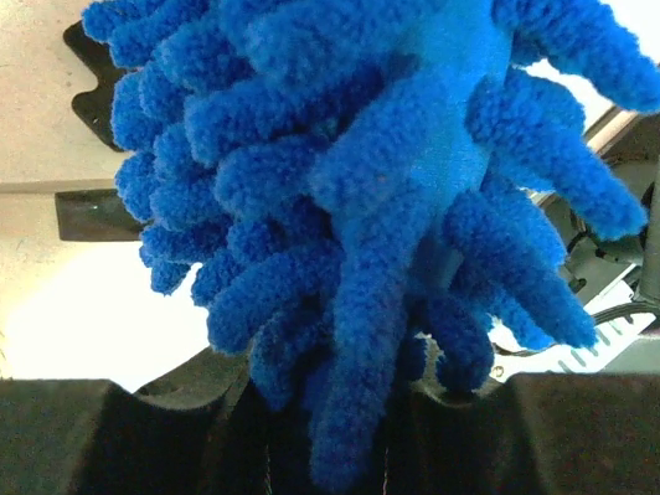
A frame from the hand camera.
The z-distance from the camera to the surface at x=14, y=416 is 33 mm.
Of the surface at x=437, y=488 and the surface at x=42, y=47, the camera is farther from the surface at x=42, y=47.
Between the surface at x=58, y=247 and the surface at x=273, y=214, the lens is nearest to the surface at x=273, y=214.
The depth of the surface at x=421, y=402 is 67 mm.
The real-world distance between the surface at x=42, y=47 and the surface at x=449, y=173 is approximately 297 mm.
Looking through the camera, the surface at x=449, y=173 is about 75 mm away.
